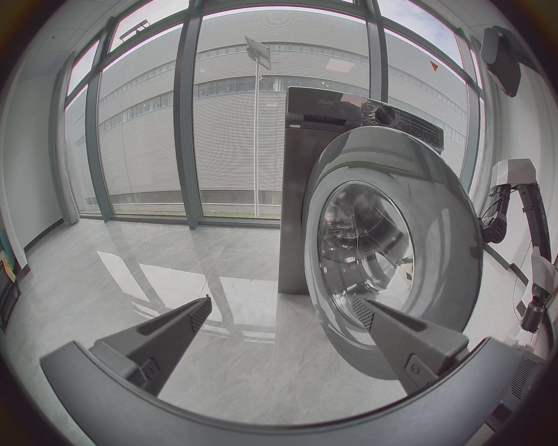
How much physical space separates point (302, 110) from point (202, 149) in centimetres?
105.9

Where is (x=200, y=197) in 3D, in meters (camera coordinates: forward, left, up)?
(1.287, 0.722, 0.234)

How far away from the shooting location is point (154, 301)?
590 mm

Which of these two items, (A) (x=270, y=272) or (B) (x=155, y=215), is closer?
(A) (x=270, y=272)

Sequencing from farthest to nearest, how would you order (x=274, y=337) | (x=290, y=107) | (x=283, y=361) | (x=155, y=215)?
1. (x=155, y=215)
2. (x=274, y=337)
3. (x=283, y=361)
4. (x=290, y=107)

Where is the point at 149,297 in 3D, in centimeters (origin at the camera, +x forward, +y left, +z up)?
(60.4, 69.1, -40.0)

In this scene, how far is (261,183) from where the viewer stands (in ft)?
3.974

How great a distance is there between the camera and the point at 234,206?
4.334 feet

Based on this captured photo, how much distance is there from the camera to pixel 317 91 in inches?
12.84

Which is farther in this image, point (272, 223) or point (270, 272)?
point (272, 223)

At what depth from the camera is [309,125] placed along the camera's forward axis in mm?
373

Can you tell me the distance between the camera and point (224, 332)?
1.714 ft

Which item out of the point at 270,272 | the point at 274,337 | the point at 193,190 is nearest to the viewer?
the point at 274,337

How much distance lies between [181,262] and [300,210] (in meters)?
0.856

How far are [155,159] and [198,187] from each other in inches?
20.55

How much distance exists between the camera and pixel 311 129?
0.378 m

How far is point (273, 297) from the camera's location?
0.705 meters

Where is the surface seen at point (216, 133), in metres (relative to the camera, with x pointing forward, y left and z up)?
(1.037, 0.486, 0.703)

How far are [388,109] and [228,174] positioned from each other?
1.143 metres

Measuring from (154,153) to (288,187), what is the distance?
141.1 centimetres

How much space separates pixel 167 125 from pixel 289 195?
1.306m

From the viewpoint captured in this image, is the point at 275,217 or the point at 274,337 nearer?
the point at 274,337

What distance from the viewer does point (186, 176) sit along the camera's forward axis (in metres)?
1.070
